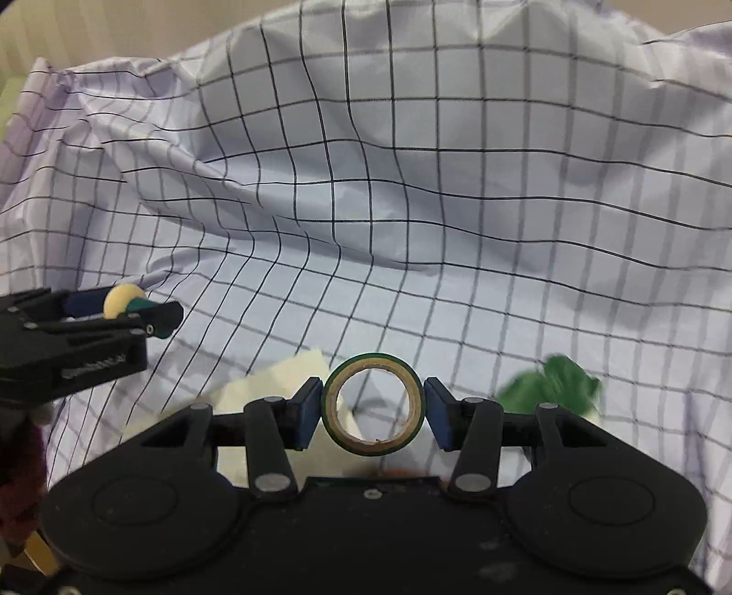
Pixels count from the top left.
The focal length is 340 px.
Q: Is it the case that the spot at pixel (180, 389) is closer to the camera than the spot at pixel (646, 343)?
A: No
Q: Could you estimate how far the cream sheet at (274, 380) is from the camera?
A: About 270 mm
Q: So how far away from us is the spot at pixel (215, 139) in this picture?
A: About 243 mm
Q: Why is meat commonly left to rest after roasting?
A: Resting allows the juices to redistribute so that less liquid is lost when the meat is carved.
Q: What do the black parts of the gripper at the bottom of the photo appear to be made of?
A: They appear to be made of plastic.
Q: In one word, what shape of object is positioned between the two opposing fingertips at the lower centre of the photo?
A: Ring
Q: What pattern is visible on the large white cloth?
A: A grid of dark lines
